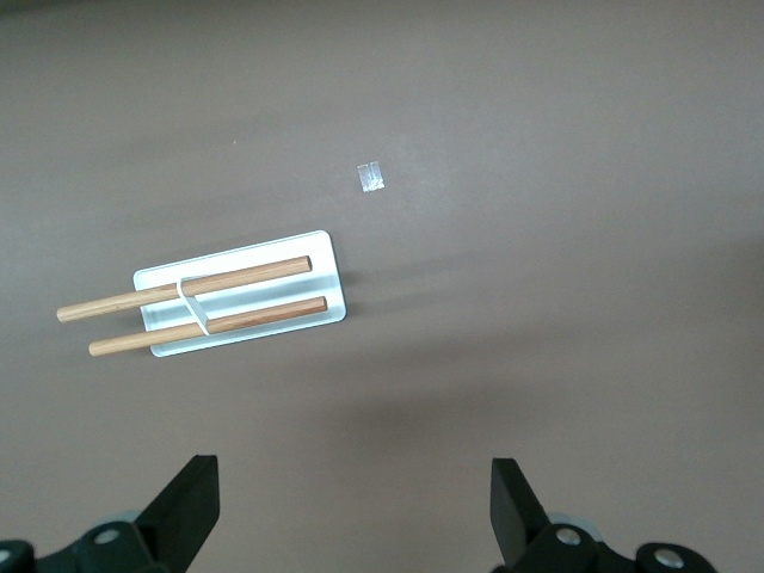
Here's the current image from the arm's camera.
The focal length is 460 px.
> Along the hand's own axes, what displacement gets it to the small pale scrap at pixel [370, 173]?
0.7 centimeters left / 16.3 centimeters up / 37.2 centimeters forward.
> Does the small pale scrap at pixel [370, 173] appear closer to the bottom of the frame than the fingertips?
No.
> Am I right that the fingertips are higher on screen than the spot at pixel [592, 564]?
Yes.
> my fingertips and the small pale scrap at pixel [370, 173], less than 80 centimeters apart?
Yes.
